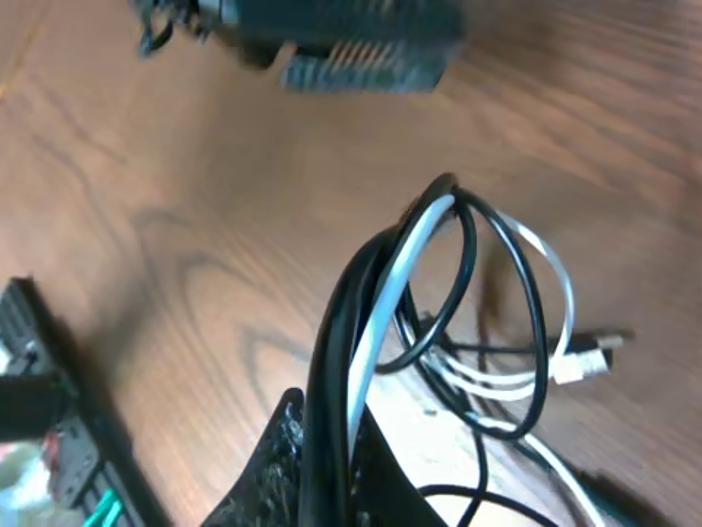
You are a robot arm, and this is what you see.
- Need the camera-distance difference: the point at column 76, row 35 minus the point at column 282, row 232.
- 26.2 cm
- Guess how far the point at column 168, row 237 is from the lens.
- 45.1 cm
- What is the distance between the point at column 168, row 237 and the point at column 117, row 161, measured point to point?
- 14.7 cm
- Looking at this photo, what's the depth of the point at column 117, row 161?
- 52.3 cm
